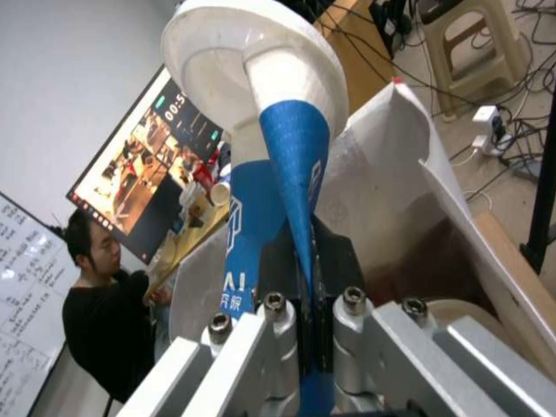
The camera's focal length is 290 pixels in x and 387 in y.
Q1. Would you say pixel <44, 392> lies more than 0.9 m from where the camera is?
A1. yes

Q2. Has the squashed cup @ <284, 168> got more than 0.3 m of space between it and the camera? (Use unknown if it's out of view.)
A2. no

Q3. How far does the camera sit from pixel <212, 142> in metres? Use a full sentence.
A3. Looking through the camera, pixel <212, 142> is about 1.35 m away.

